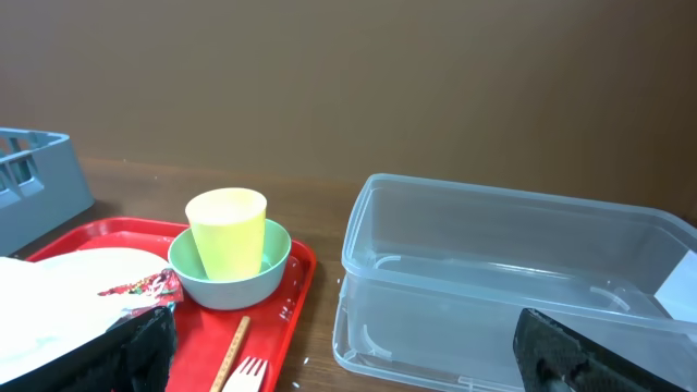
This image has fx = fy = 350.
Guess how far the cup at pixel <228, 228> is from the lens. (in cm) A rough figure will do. 32cm
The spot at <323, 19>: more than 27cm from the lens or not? yes
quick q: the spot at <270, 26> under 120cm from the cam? yes
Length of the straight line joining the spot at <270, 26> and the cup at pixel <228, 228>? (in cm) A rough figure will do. 36cm
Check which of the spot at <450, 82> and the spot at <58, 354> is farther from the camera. the spot at <450, 82>
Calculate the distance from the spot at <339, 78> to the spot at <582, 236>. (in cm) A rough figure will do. 39cm
